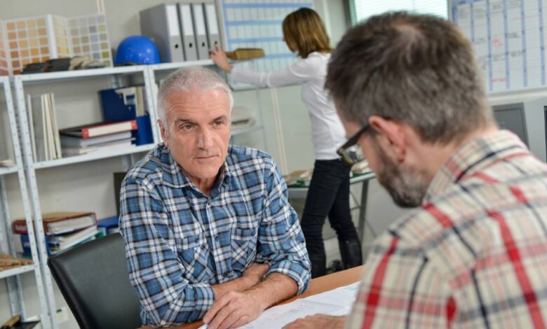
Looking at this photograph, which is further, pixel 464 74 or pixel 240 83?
pixel 240 83

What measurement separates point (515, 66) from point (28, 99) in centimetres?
262

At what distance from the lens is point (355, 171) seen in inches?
150

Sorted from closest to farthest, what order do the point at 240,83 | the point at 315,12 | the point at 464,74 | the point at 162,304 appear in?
the point at 464,74 → the point at 162,304 → the point at 315,12 → the point at 240,83

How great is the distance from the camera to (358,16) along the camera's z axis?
4770mm

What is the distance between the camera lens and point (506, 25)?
367cm

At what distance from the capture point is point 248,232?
1.70 m

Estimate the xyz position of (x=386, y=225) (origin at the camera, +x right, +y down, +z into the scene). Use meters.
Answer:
(0.82, 0.45, 4.73)

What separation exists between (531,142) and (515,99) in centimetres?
135

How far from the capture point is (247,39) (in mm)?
4191

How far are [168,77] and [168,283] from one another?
0.53m

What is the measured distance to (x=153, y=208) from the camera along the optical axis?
5.22 ft

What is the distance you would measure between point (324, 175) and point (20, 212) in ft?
5.18

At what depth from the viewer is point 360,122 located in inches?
33.8

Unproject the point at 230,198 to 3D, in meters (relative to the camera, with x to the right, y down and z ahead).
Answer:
(-0.11, 0.09, 1.71)

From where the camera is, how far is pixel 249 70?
3834 mm

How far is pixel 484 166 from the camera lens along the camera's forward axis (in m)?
0.78

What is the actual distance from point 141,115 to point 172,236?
1979 millimetres

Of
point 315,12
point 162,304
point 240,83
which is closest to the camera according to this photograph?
point 162,304

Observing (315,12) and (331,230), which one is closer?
(315,12)

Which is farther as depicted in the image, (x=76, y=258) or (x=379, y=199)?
(x=379, y=199)

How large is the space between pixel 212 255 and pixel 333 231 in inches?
119

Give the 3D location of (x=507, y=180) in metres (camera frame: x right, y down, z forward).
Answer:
(0.27, 0.02, 0.75)
